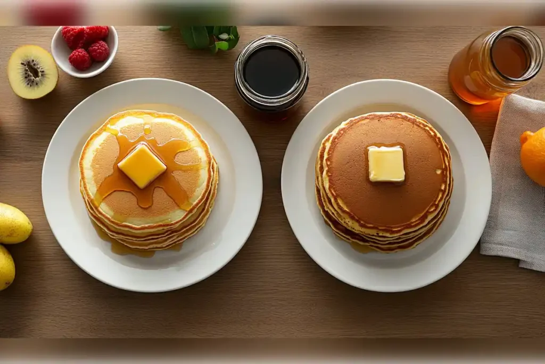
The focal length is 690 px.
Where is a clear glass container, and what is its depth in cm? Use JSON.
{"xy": [275, 99], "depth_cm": 78.6}
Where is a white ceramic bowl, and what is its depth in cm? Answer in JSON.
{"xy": [66, 52], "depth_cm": 85.1}
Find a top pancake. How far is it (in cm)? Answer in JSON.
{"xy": [125, 201], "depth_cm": 76.8}
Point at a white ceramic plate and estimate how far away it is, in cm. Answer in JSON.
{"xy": [223, 212], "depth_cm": 81.9}
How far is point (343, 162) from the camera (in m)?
0.771
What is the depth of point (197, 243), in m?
0.814
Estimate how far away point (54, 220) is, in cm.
80.9
